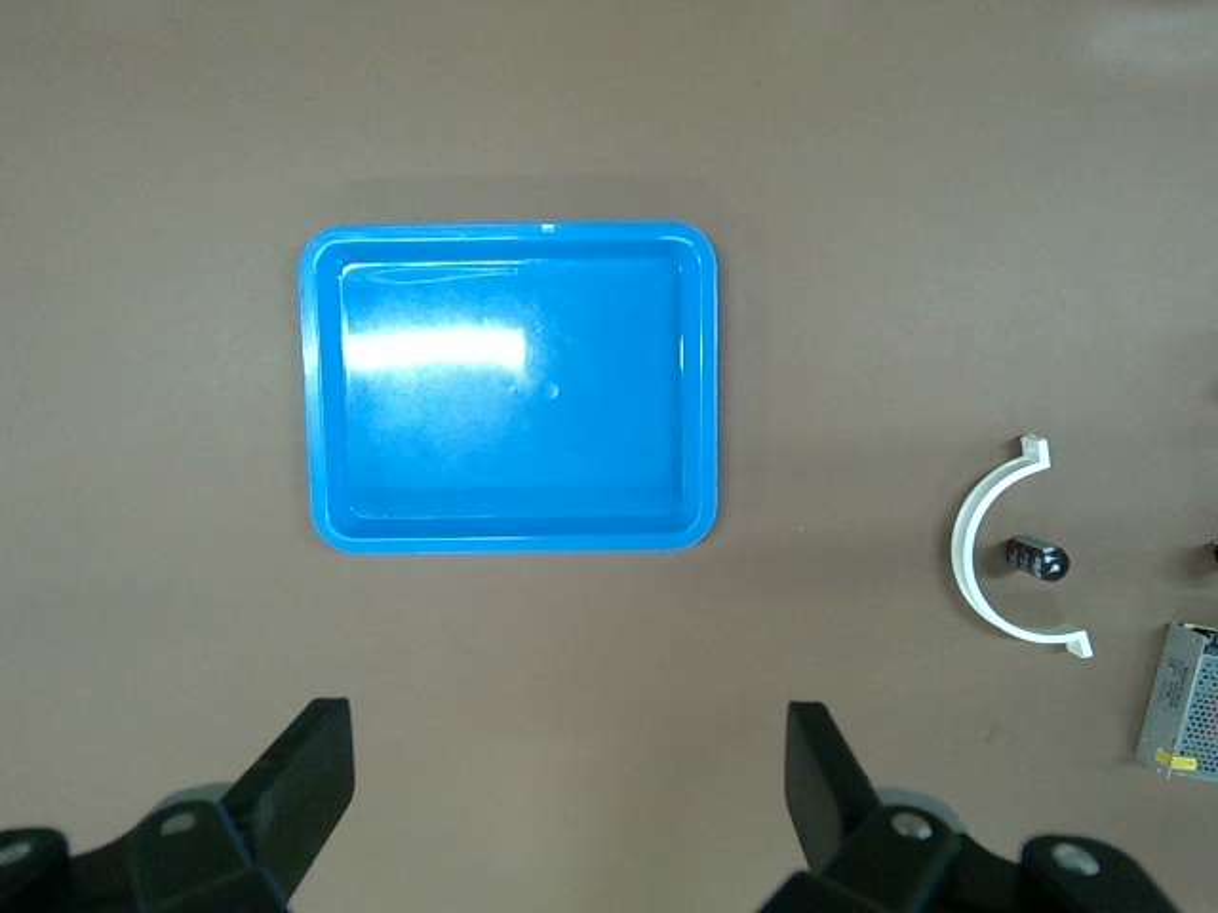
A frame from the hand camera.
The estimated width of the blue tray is 333mm.
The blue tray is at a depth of 608mm.
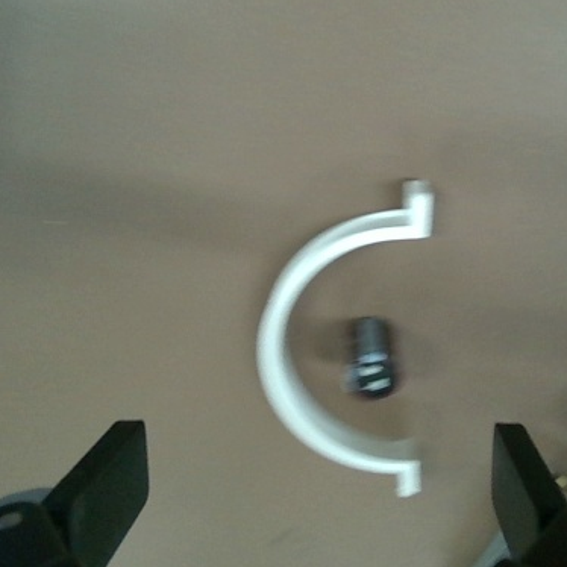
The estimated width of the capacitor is 25mm.
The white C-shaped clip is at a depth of 334mm.
